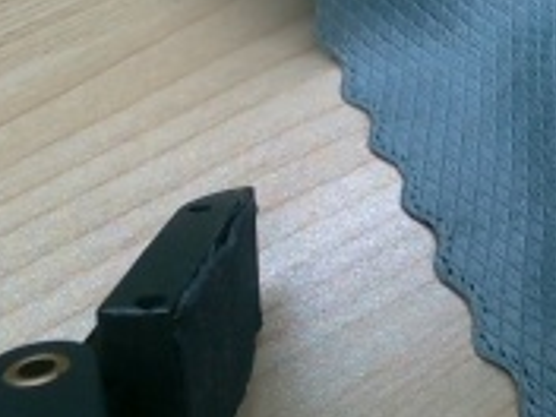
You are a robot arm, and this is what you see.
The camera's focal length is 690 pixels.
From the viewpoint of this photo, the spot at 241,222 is 0.089 m away.
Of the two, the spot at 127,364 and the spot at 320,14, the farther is the spot at 320,14.
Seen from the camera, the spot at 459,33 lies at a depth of 0.135 m.
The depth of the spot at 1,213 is 0.126 m.
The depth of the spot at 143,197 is 0.124 m.
